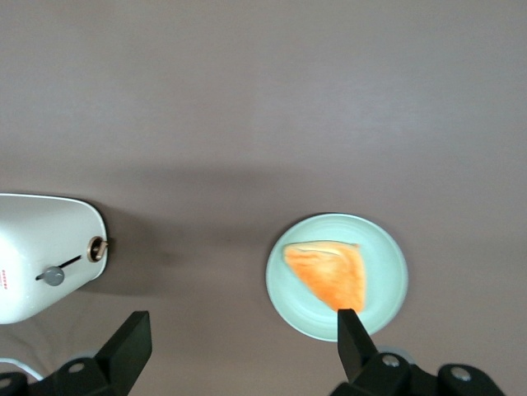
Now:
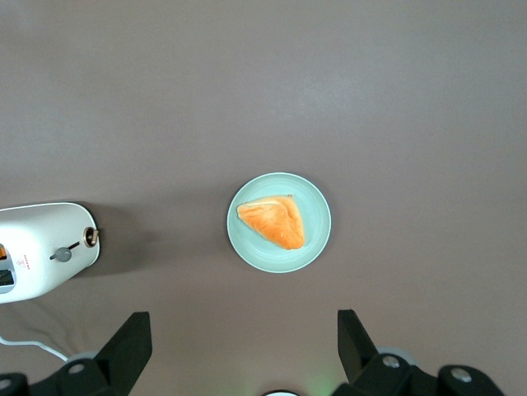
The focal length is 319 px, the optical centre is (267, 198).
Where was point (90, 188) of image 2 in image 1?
[107, 187]
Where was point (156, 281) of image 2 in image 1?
[165, 314]
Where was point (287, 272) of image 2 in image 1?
[332, 341]
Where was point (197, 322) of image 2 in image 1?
[206, 372]
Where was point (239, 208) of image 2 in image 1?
[287, 249]
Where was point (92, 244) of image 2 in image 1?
[97, 259]
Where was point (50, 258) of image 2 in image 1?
[36, 278]
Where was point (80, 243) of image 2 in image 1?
[81, 257]
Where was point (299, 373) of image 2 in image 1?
out of view
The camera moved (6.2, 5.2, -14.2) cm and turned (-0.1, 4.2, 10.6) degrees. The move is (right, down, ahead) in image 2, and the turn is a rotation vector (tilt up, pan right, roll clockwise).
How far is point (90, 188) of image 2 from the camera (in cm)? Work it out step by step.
In image 1: (107, 187)
Lens distortion: small
Corrected for the turn = (107, 187) rotated by (0.1, -4.2, -10.6) degrees = (77, 219)
Parallax in y = 219 - 188 = 31 px
Pixels from centre = 219 - 198 = 21 px
Depth = (focal length * move down - pixels from centre * move ahead) / parallax = (319 * 5.2 - 21 * (-14.2)) / 31 = (1658.8 - (-298.2)) / 31 = 1957 / 31 = 63.1 cm
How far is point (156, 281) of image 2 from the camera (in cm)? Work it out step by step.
In image 1: (165, 314)
Lens distortion: small
Corrected for the turn = (165, 314) rotated by (0.1, -4.2, -10.6) degrees = (163, 336)
Parallax in y = 336 - 281 = 55 px
Pixels from centre = 336 - 198 = 138 px
Depth = (focal length * move down - pixels from centre * move ahead) / parallax = (319 * 5.2 - 138 * (-14.2)) / 55 = (1658.8 - (-1959.6)) / 55 = 3618.4 / 55 = 65.8 cm
